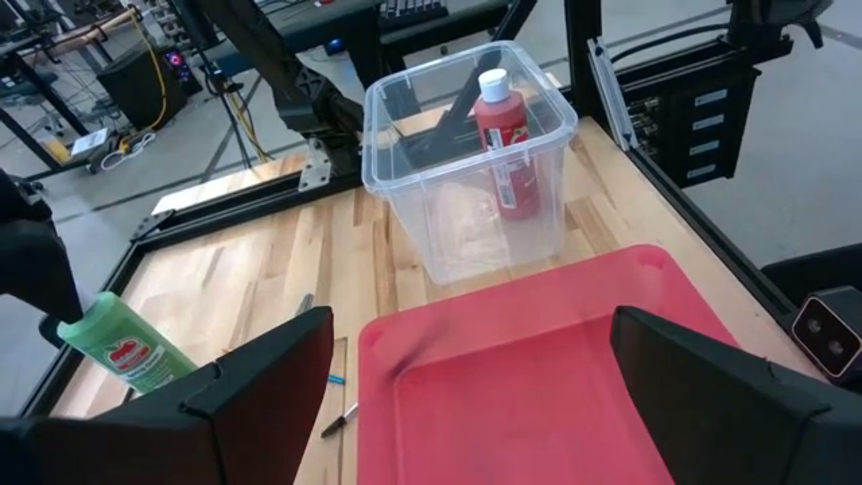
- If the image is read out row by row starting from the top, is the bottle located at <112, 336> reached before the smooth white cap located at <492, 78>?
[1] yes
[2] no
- 2
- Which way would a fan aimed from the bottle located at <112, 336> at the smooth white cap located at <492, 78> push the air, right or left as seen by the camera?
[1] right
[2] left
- 1
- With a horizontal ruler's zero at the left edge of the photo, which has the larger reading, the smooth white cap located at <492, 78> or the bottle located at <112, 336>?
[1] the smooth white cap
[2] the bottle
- 1
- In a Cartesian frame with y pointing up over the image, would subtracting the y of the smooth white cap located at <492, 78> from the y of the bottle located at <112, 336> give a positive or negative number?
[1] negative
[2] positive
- 1
